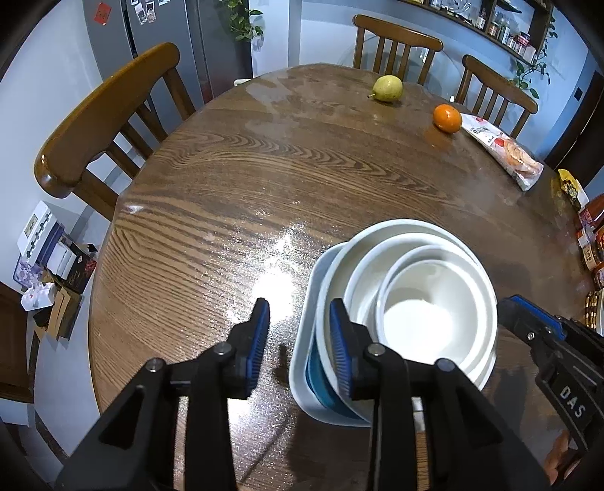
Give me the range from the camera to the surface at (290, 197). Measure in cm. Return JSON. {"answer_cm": 24.8}
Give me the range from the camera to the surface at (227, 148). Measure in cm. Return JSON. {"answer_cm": 28.6}
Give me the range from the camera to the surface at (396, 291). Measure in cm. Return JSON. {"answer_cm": 13.3}
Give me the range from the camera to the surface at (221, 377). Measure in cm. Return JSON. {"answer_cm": 6.1}
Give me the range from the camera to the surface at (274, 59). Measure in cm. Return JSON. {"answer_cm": 99.9}
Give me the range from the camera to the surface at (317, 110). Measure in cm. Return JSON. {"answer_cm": 34.0}
